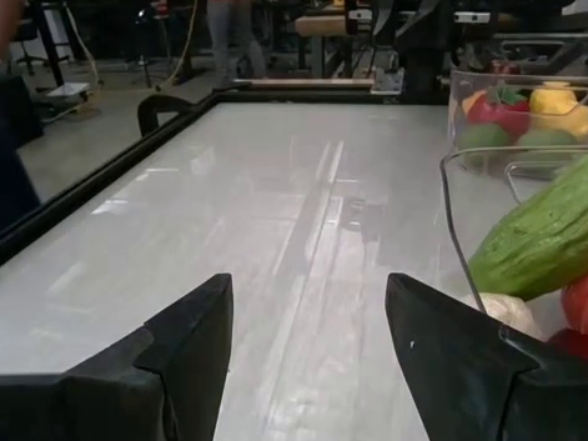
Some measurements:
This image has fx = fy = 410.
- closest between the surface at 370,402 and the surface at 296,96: The surface at 370,402
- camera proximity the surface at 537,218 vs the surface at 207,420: The surface at 207,420
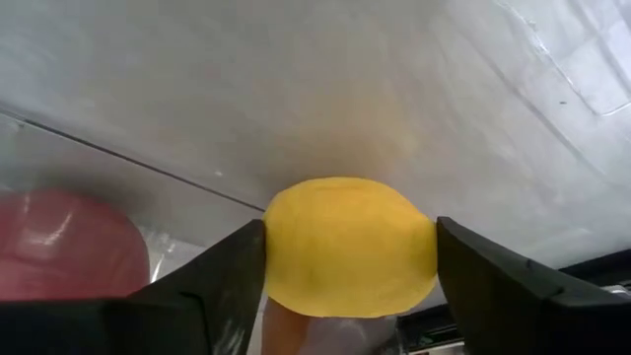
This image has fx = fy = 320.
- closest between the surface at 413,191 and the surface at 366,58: The surface at 366,58
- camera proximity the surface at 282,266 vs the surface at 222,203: The surface at 282,266
